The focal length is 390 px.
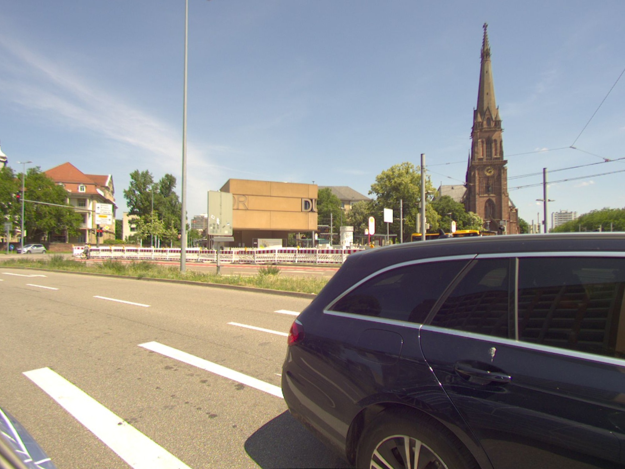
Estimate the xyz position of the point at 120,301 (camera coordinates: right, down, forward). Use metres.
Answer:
(-4.88, 1.64, 9.92)

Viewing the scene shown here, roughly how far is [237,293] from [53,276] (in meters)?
13.3

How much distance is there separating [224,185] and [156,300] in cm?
3169

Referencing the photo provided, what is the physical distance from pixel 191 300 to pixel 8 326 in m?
3.69

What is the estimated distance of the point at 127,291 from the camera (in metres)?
12.2

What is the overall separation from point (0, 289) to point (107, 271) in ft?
16.9

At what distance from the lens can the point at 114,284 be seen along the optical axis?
1448cm

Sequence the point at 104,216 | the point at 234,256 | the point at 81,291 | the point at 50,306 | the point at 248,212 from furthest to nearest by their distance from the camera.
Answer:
1. the point at 104,216
2. the point at 248,212
3. the point at 234,256
4. the point at 81,291
5. the point at 50,306

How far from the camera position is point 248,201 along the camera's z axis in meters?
38.2

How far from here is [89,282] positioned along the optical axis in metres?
15.3

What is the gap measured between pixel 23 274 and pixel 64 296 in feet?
41.2

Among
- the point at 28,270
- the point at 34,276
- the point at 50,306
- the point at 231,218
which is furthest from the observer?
the point at 28,270

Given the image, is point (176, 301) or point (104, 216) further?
point (104, 216)

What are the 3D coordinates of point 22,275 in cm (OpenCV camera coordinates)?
(-1474, 200, 1999)

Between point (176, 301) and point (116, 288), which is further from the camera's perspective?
point (116, 288)

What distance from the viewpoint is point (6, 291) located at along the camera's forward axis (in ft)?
41.8

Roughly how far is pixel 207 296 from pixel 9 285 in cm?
962

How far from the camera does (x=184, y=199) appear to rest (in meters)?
16.2

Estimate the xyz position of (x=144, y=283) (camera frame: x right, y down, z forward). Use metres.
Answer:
(-6.30, 1.75, 14.61)

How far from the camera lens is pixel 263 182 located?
3873 centimetres

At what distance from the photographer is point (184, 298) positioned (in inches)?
411

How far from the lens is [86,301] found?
10.1 m
